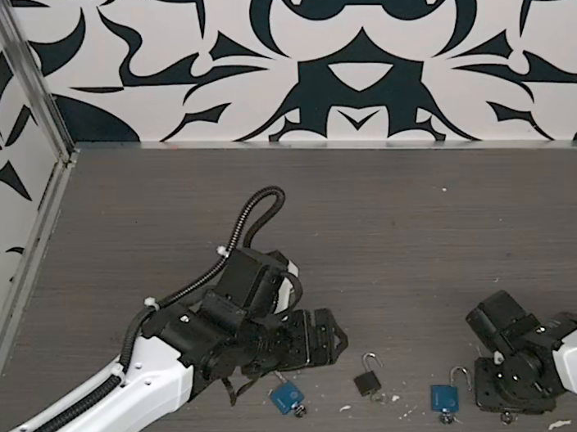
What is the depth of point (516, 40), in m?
1.11
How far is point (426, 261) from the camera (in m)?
1.08
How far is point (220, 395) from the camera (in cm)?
91.3
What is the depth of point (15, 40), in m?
1.06
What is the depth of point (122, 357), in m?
0.53
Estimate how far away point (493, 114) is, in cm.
124.0
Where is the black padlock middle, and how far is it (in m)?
(367, 382), 0.926 m
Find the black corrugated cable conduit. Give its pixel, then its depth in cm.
(256, 194), 66.0 cm
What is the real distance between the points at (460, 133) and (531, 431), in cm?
61.5
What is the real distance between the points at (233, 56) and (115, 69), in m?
0.22
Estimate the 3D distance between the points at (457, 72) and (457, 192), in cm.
22.8
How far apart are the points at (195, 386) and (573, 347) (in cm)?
37.5
